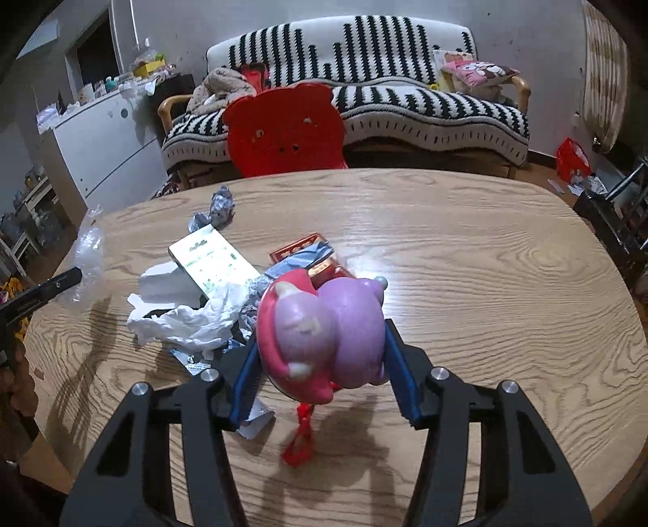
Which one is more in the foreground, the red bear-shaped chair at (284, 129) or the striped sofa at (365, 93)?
red bear-shaped chair
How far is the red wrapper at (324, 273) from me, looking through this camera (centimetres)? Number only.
20.6
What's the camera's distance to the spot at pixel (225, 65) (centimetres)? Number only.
103.2
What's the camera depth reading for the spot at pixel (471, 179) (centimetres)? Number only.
34.8
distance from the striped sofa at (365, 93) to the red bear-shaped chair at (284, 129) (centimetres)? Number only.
40.8
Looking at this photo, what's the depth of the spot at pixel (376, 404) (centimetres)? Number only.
15.8
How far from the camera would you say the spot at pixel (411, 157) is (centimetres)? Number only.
83.5
